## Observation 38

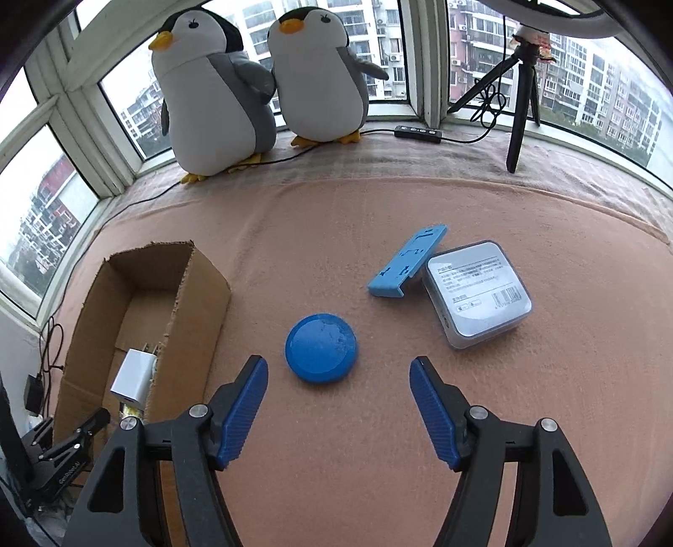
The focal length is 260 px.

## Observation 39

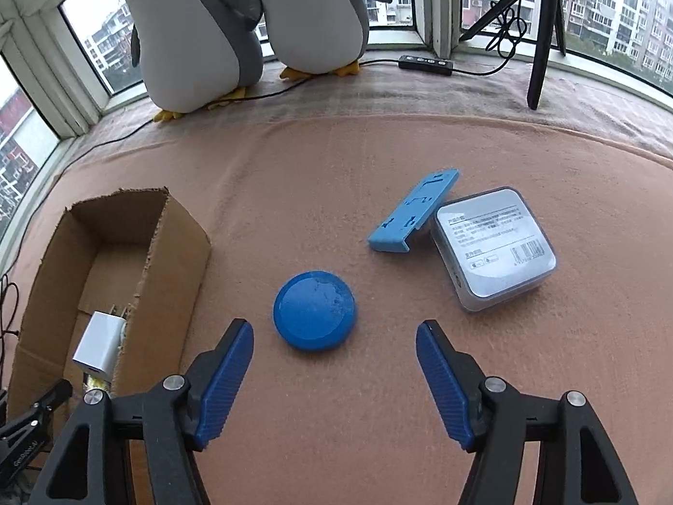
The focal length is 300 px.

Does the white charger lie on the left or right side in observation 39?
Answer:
left
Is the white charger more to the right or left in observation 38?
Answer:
left
